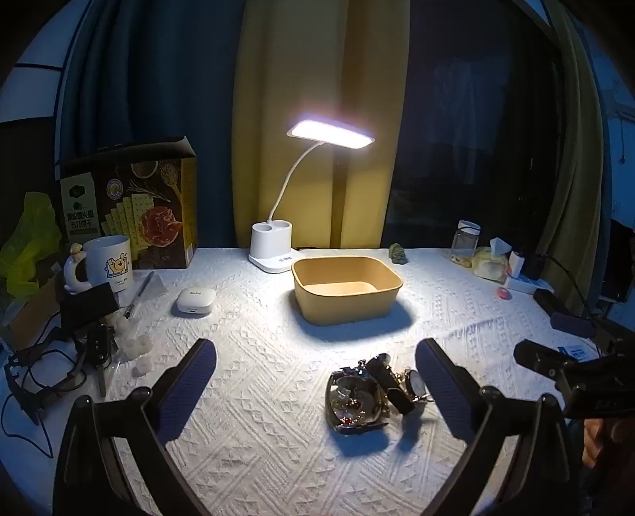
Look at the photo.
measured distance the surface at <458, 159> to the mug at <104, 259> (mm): 901
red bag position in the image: not in this picture
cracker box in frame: yes
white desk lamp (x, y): <273, 246>
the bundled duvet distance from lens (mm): not in the image
